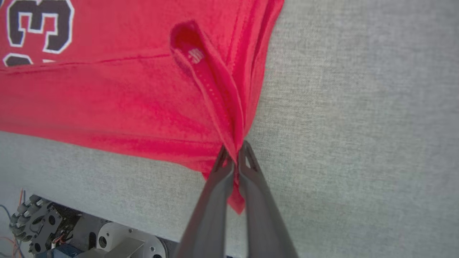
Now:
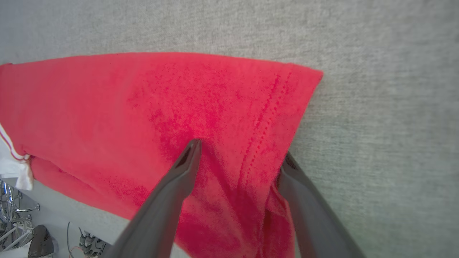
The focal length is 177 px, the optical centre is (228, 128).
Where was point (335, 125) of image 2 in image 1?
[295, 49]
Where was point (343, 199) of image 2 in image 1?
[297, 114]
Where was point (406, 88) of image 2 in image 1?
[348, 22]
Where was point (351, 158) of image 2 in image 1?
[305, 78]
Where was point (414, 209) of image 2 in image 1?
[350, 121]
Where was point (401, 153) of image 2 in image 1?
[342, 74]
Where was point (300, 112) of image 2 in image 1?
[268, 34]
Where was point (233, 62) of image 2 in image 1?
out of view
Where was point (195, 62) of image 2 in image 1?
out of view
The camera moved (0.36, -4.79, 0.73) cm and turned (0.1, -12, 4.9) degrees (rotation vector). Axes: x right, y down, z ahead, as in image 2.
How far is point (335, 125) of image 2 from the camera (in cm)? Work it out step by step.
In image 1: (295, 49)
Lens distortion: small
Without the rotation = (295, 49) rotated by (-0.1, 12, -4.9) degrees = (333, 33)
Shift in y = 33 − 125 = -92 px
Pixels from centre = 33 − 128 = -95 px
Depth = (focal length × move down − pixels from centre × move ahead) / shift = (177 × (-4.79) − (-95) × 0.73) / (-92) = (-847.83 − (-69.35)) / (-92) = -778.48 / (-92) = 8.5 cm
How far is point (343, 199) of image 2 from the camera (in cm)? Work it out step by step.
In image 1: (297, 114)
Lens distortion: small
Without the rotation = (297, 114) rotated by (-0.1, 12, -4.9) degrees = (342, 105)
Shift in y = 105 − 199 = -94 px
Pixels from centre = 105 − 128 = -23 px
Depth = (focal length × move down − pixels from centre × move ahead) / shift = (177 × (-4.79) − (-23) × 0.73) / (-94) = (-847.83 − (-16.79)) / (-94) = -831.04 / (-94) = 8.8 cm
